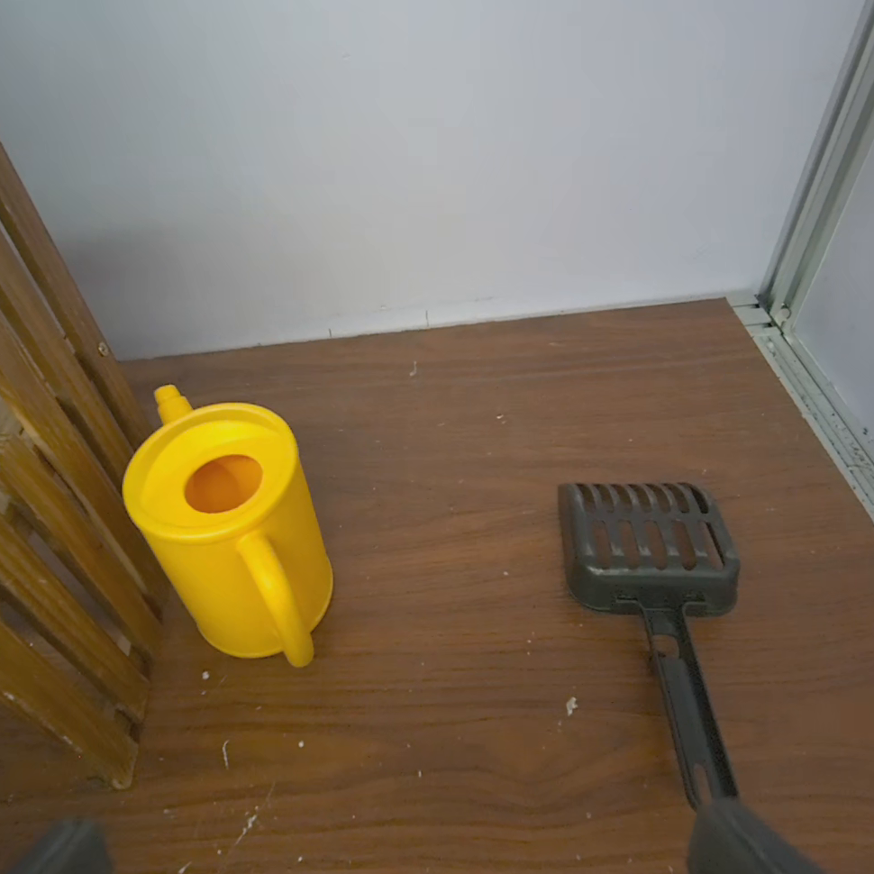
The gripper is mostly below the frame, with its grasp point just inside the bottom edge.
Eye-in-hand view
Q: How far ahead along the tool axis is the black slotted scoop from the TCP?
A: Close to 9.7 in.
Q: Is the yellow can right of the gripper or left of it?
A: left
Q: Compute the distance along the gripper's forward axis from the finger tips to the yellow can.
A: Roughly 7.9 in ahead of the tips.
Q: Operator question: is the black slotted scoop to the gripper's left in this view?
A: No.
